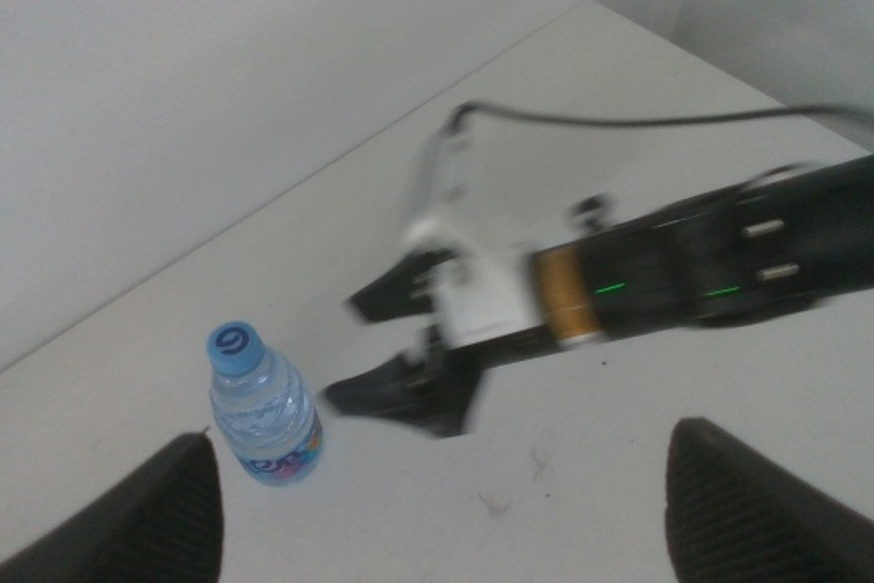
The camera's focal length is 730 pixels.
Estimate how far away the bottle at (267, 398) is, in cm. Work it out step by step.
Real span ≈ 6.0 cm
Endpoints: (216, 423), (301, 383)
Span in the image = √((301 − 216)² + (423 − 383)²) = 94 px
Depth = focal length × real span ÷ span in the image = 730 × 6.0 ÷ 94 = 46.6 cm
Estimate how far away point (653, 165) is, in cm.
71.3
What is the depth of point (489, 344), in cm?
37.4
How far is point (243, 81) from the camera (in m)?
0.61
